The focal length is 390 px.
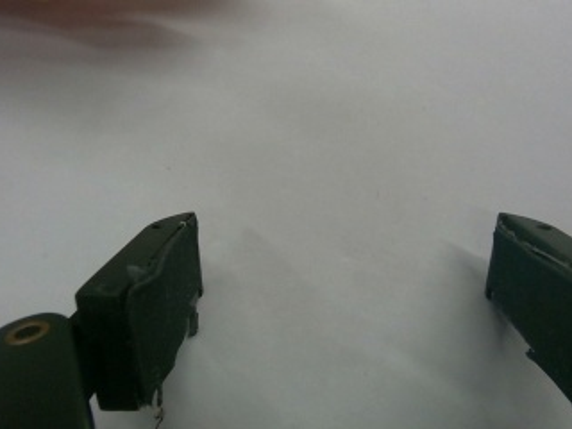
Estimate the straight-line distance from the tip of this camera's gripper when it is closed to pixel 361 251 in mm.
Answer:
10

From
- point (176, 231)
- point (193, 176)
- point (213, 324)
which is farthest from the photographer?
point (193, 176)

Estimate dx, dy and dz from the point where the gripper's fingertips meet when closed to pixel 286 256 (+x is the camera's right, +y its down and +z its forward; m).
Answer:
(-0.016, 0.006, 0.006)

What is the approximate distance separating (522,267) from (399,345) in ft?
0.128

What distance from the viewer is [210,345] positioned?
0.104 m

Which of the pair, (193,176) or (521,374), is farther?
(193,176)

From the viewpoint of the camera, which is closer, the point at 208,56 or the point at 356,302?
the point at 356,302

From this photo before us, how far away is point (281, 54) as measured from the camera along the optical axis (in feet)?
0.505

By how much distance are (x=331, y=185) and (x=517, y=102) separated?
7.8 cm

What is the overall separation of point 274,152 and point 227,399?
7.7cm

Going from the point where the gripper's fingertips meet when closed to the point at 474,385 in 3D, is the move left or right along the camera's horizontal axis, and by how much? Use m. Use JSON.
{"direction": "right", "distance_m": 0.032}

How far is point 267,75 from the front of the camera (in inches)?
5.88

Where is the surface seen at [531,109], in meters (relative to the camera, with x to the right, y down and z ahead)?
(0.090, -0.039, 0.136)

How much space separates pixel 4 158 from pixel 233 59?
0.087 metres

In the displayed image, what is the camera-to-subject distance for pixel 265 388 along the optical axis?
0.099 metres

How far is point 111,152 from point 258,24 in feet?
0.261

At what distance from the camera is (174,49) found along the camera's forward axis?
0.158 m

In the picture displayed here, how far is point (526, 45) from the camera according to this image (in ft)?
0.480

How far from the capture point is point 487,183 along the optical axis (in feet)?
0.410

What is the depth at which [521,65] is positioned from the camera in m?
0.145

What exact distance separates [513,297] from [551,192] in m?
0.057

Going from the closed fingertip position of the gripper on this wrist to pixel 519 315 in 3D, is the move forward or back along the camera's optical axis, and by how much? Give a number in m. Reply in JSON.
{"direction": "back", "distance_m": 0.032}

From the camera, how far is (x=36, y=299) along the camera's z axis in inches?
4.42

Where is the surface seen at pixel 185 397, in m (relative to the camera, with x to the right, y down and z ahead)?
(-0.025, 0.046, 0.099)

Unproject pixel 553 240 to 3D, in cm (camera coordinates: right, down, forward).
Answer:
(5.4, 0.5, 7.4)

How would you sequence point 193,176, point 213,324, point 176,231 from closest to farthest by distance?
point 176,231
point 213,324
point 193,176

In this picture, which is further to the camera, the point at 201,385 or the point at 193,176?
the point at 193,176
